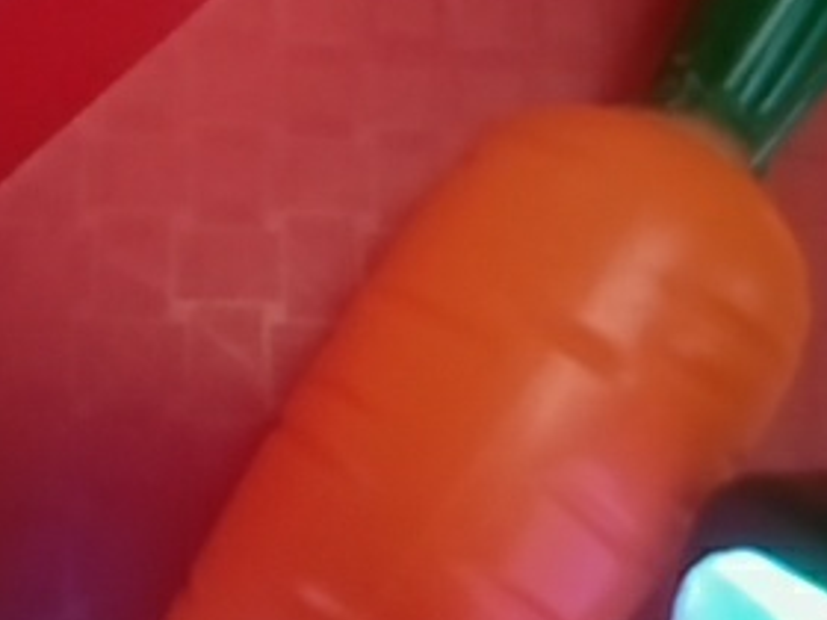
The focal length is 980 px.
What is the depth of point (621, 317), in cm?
6.4
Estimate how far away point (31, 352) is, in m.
0.08
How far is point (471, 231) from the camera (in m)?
0.07
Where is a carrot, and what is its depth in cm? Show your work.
Pixel: (568, 346)
Opposite edges: (361, 293), (687, 523)
Size in the image = √((687 − 361)² + (523 − 293)²) = 399 px
Actual size ≈ 2.8 cm
Depth = focal length × actual size / size in the image = 980 × 2.8 / 399 = 6.9 cm
